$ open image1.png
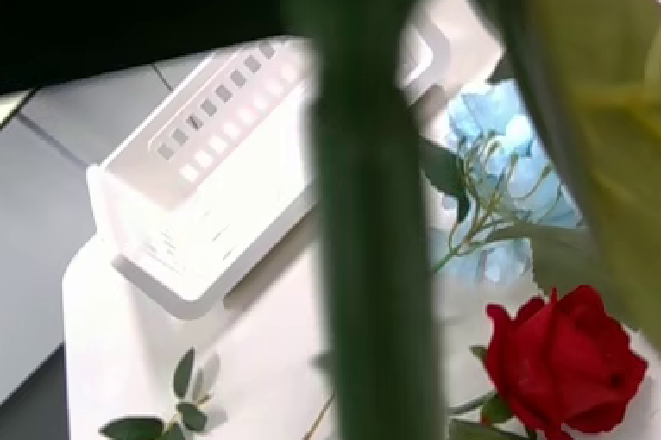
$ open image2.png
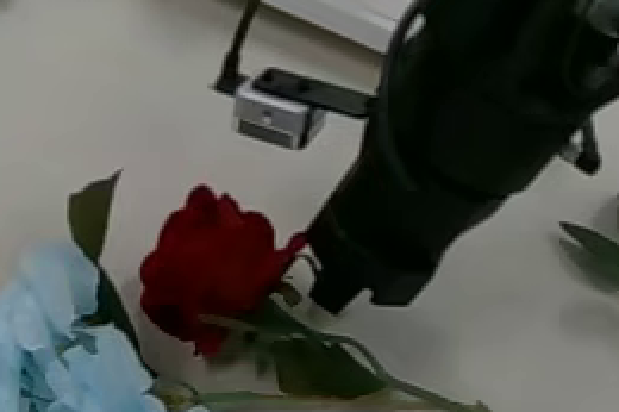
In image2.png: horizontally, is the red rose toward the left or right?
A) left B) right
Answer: A
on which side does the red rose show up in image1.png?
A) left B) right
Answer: B
